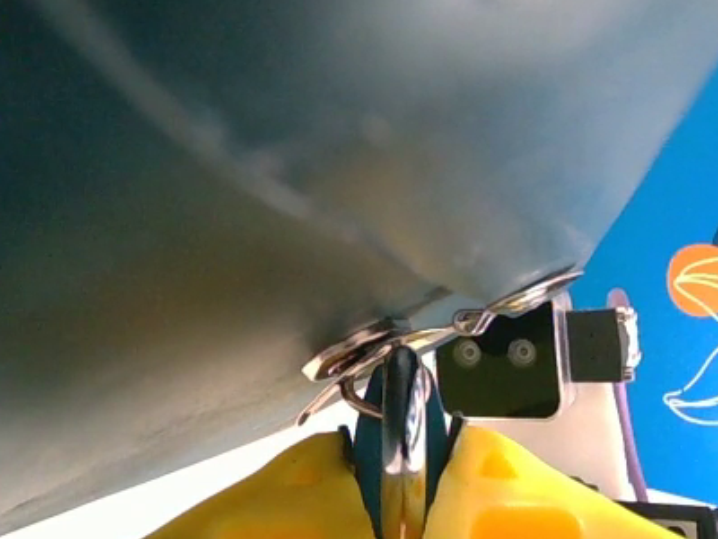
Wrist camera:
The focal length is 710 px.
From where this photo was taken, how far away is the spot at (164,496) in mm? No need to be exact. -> 289 mm
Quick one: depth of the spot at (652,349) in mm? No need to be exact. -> 603 mm
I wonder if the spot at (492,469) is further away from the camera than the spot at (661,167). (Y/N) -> N
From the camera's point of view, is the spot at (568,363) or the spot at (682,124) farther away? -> The spot at (682,124)
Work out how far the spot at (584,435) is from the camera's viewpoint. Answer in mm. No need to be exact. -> 221 mm
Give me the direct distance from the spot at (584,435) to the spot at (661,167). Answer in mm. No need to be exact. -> 432 mm
